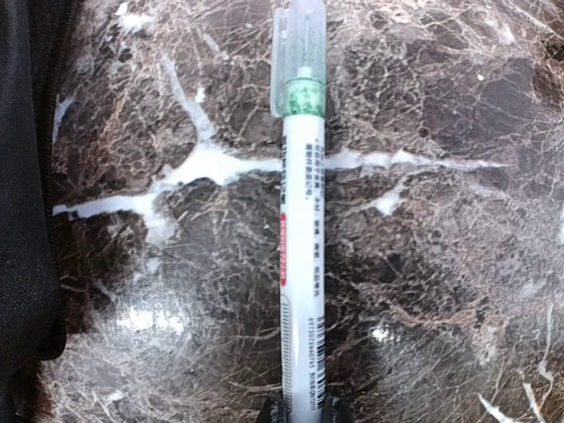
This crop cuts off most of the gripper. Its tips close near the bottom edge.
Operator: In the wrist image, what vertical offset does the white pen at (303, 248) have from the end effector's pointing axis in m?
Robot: 0.049m up
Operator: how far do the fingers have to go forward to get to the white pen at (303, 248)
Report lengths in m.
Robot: Roughly 0.012m
